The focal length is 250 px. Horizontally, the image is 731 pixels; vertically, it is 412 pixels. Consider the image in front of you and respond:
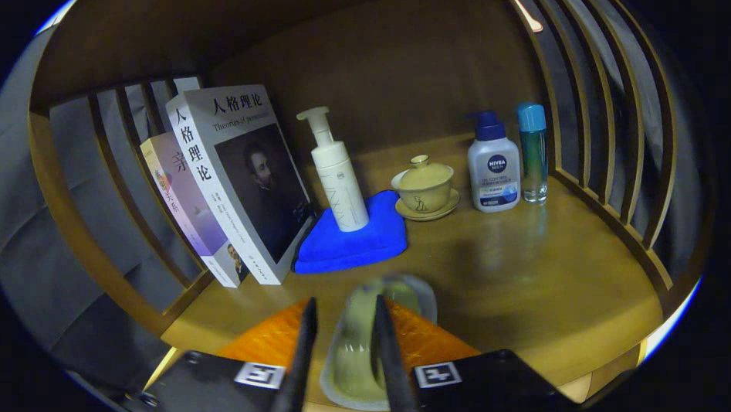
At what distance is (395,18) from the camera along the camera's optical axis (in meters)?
0.254

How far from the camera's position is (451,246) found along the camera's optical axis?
260 millimetres

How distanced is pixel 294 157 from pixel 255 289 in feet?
0.786

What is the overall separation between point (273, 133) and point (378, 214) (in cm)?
19.1

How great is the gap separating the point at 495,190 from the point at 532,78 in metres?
0.204

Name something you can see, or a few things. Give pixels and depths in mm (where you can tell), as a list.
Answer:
- folded blue cloth (357, 237): 285 mm
- white lotion bottle (493, 164): 255 mm
- white pump bottle (337, 175): 290 mm
- slatted side rail (113, 175)
- lidded yellow cup (424, 183): 288 mm
- wooden desk (546, 284): 166 mm

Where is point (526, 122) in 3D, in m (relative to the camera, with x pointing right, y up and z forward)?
(0.180, 0.104, 0.226)

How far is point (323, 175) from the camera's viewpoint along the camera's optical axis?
0.293m

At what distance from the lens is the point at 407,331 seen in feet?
0.340

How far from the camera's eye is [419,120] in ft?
1.098

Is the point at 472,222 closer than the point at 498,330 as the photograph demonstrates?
No

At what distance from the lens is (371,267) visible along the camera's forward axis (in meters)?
0.265

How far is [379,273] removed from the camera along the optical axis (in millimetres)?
254

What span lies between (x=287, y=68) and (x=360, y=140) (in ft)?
0.571

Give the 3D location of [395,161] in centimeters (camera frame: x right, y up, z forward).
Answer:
(4.6, 7.7, 37.2)

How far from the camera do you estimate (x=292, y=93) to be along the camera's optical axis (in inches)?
13.36

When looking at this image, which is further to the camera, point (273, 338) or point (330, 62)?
point (330, 62)

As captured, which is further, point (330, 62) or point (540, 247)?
point (330, 62)
